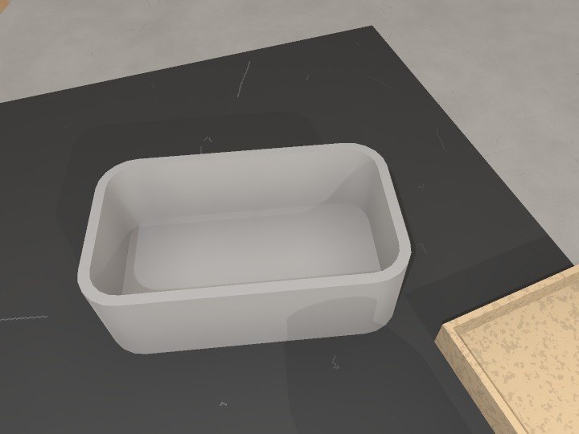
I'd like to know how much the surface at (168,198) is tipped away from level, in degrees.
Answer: 90
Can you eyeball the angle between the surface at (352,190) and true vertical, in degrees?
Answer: 0
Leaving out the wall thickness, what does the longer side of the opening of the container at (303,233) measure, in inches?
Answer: 5.4
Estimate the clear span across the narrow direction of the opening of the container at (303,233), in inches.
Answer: 3.0
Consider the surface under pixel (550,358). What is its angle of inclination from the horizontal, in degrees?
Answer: 0
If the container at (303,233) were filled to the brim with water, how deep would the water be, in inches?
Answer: 1.7
